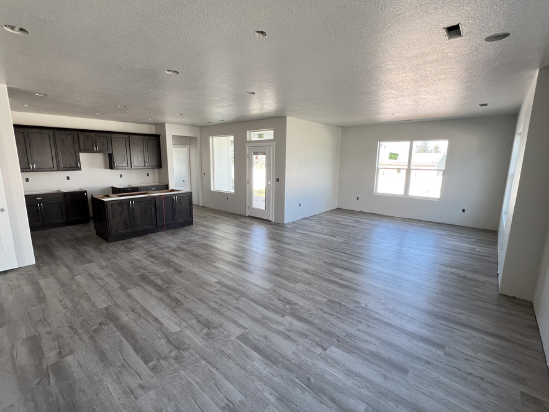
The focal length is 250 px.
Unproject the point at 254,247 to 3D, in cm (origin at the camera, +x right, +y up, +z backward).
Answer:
(-40, -80, -479)

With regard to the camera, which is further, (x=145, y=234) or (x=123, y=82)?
(x=145, y=234)

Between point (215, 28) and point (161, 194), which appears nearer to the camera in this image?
point (215, 28)

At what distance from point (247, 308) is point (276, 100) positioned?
3307mm

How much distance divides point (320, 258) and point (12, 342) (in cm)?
387

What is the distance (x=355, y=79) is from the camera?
10.1 ft

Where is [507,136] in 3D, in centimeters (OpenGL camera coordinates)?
(519, 156, -579)

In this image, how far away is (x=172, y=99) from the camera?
413 centimetres

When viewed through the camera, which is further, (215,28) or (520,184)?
(520,184)

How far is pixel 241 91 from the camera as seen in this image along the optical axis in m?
3.60

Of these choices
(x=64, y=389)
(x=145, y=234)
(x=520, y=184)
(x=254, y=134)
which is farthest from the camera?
(x=254, y=134)

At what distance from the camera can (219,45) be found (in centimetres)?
214

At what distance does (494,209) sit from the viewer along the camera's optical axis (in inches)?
242

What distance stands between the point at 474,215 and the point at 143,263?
24.6 ft

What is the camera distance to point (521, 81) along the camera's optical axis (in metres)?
3.15

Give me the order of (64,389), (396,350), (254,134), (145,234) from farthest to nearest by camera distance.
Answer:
(254,134), (145,234), (396,350), (64,389)

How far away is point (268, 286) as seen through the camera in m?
3.37

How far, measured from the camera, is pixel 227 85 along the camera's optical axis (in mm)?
3308

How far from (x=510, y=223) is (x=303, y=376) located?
3.20 metres

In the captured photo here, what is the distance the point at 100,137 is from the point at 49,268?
3.96m

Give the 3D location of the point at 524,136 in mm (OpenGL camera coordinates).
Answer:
(3077, 861, -3199)

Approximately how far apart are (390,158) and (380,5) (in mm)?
6439

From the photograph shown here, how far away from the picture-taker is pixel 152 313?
273 centimetres
